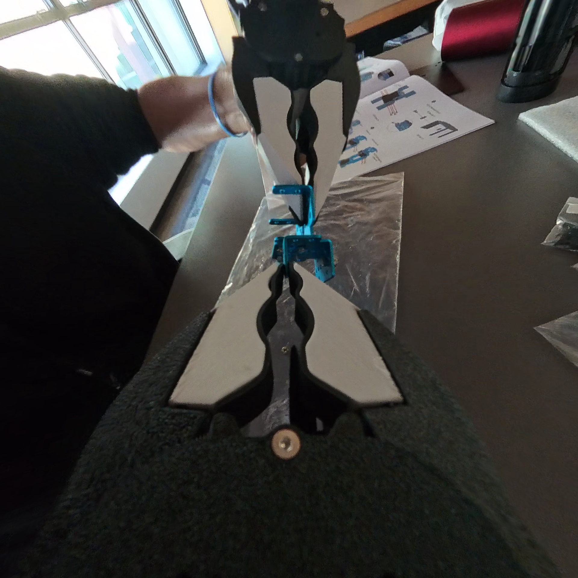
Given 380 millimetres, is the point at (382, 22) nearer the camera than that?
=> no
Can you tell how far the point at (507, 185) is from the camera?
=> 229 millimetres
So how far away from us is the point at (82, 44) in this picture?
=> 1897 millimetres
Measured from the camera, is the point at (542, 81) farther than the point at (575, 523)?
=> yes
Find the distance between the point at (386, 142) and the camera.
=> 331 millimetres
